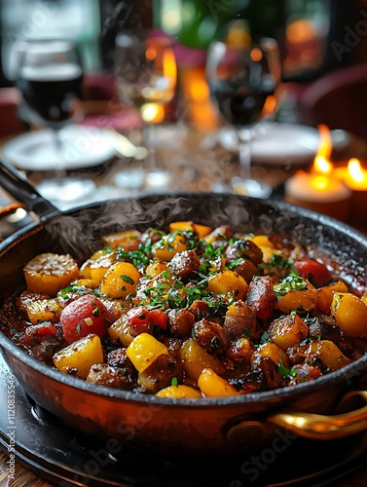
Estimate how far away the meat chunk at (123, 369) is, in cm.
36.8
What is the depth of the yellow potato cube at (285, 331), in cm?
40.1
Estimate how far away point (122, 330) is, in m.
0.397
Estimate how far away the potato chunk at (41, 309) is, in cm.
44.1
